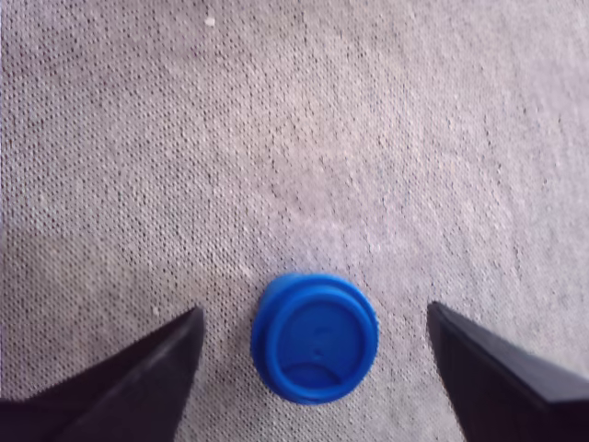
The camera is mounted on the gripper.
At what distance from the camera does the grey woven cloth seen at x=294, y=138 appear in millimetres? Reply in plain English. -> 147 mm or so.
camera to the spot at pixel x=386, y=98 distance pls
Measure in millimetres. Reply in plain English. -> Roughly 153 mm.
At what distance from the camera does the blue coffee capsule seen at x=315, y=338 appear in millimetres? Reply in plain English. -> 111 mm or so.
